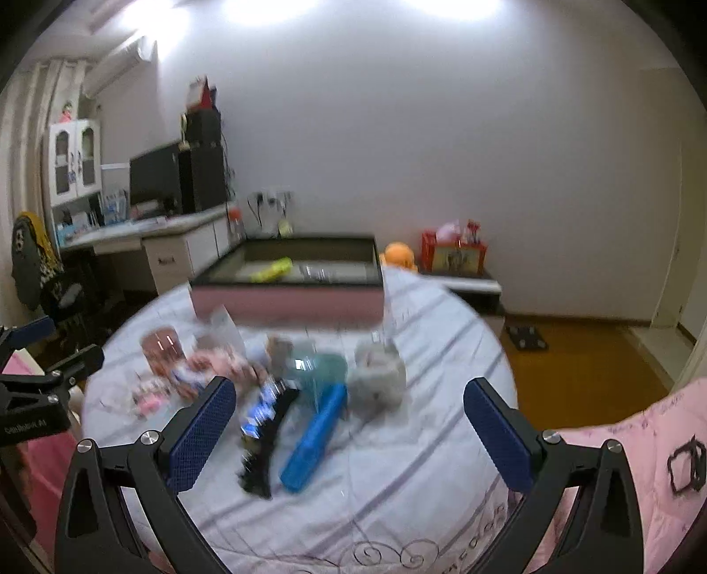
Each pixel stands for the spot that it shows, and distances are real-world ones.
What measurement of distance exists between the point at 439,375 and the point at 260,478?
0.194m

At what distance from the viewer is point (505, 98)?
3.321 ft

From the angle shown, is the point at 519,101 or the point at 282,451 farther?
the point at 519,101

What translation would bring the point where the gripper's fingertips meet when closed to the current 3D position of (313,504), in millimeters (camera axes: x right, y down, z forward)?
(-24, 99, 17)

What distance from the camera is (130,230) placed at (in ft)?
3.564

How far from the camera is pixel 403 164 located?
4.248 ft

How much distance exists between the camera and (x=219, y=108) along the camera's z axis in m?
1.193

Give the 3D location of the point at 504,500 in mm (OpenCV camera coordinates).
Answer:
(114, 143, 134)

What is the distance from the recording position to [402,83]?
3.522ft

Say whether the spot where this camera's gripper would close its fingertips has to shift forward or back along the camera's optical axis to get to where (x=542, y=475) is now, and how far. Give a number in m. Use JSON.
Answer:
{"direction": "back", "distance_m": 0.084}

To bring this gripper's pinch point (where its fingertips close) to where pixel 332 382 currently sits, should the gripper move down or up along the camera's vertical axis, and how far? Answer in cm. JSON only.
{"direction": "down", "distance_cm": 3.0}

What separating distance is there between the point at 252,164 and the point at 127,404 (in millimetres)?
1502

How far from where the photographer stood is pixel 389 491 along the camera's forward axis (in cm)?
15.4

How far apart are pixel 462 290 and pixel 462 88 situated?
44.22 inches

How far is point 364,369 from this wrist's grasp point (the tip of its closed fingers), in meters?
0.096

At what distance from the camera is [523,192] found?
1262 millimetres

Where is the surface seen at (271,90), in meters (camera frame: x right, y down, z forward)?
(-0.424, -1.191, 1.139)

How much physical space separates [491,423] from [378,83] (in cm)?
157.2

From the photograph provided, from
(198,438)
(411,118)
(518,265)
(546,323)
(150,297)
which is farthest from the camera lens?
(150,297)

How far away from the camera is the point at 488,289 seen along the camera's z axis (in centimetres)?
117.1

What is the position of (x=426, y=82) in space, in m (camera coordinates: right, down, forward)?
(0.419, -1.177, 1.053)

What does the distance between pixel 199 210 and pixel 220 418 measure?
1412 mm

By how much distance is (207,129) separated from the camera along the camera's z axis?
1076mm

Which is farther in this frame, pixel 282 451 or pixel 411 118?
pixel 411 118

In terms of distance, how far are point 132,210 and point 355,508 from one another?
7.417 ft

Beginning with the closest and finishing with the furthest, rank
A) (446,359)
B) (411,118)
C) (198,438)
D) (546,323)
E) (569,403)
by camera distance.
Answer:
(198,438), (446,359), (569,403), (411,118), (546,323)

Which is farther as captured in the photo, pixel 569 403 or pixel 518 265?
pixel 518 265
